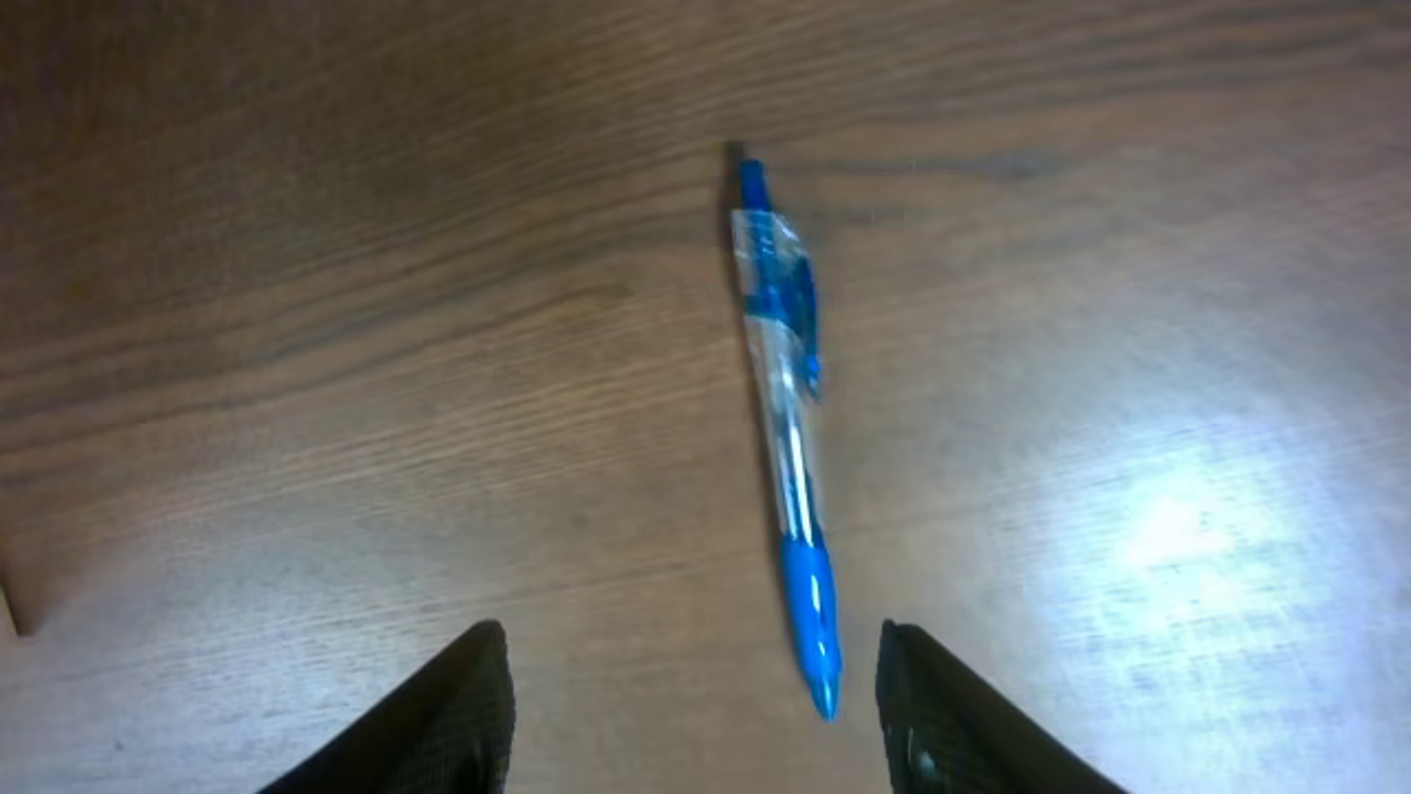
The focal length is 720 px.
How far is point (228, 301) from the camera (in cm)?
18.6
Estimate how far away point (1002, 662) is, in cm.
18.8
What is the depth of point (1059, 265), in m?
0.157
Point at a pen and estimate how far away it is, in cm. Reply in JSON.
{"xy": [772, 256], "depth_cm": 16.1}
